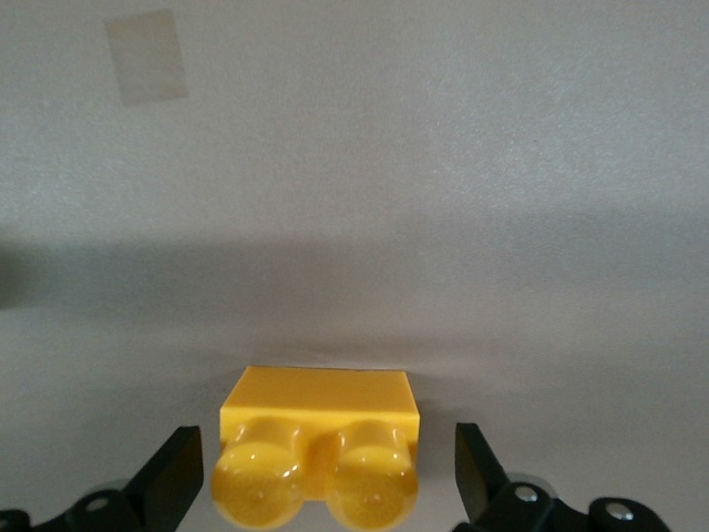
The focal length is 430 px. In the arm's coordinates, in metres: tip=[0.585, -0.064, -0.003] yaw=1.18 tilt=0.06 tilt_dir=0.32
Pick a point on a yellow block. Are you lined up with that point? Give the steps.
Yellow block: pixel (308, 435)
Spot straight below the gripper: (331, 433)
Offset right in the image ≈ -0.005 m
Offset up in the image ≈ 0.015 m
Image right, in the arm's axes = (cos(yaw), sin(yaw)) = (cos(1.18), sin(1.18)) = (0.381, 0.925)
Image up, in the arm's axes = (-sin(yaw), cos(yaw)) = (-0.925, 0.381)
Move = offset right · image right + offset up · image up = -0.005 · (0.381, 0.925) + 0.015 · (-0.925, 0.381) = (-0.016, 0.001) m
Goal = tip + move = (0.585, -0.064) + (-0.016, 0.001) = (0.569, -0.063) m
Distance to move = √((-0.016)² + 0.001²) = 0.016 m
Lined up (within 0.02 m)? 0.016 < 0.02, so yes
